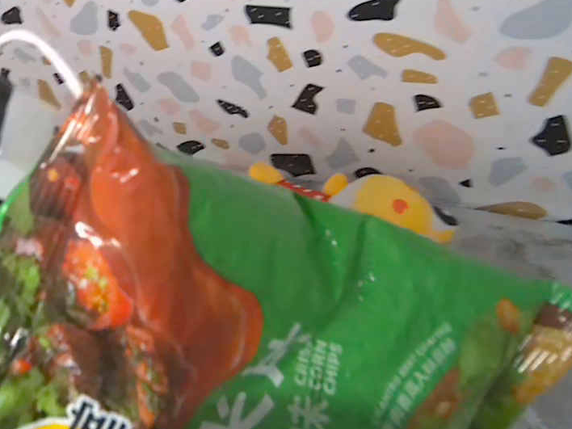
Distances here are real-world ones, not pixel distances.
point-to-point distance the spot at x=201, y=88–the spot at x=155, y=57 = 7.1 centimeters
point-to-point distance the spot at x=524, y=91–the spot at x=570, y=428 = 26.6 centimeters
point-to-point distance the spot at x=556, y=231–the spot at x=447, y=254 = 54.3 centimeters
depth reading for the spot at x=524, y=91 = 56.7 centimeters
closer: the spot at x=556, y=231 or the spot at x=43, y=348 = The spot at x=43, y=348
